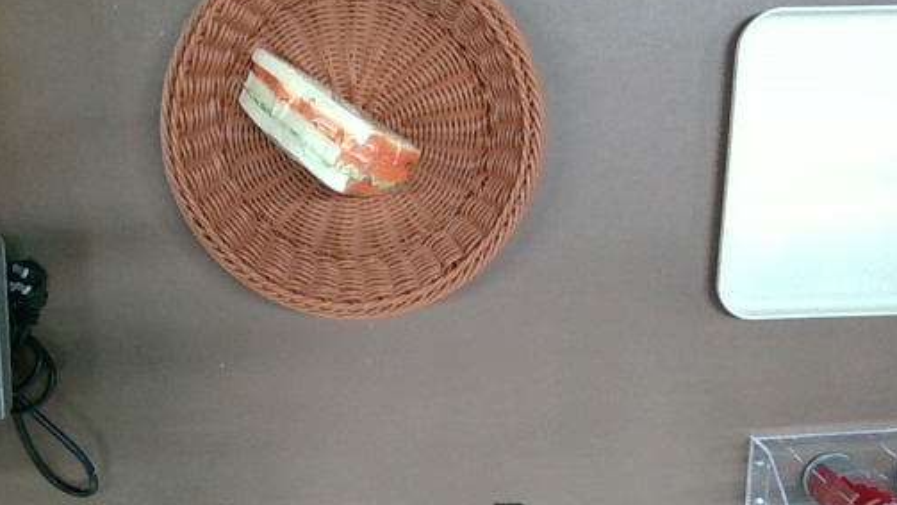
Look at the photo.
Would cropping away the left half of this picture keep the part of the round reddish-brown wicker basket located at (222, 234) in view?
Answer:
no
If a slot were cut just big enough for the round reddish-brown wicker basket located at (222, 234) to pass through lying flat, could the sandwich located at (327, 122) also pass through it?
Answer:
yes
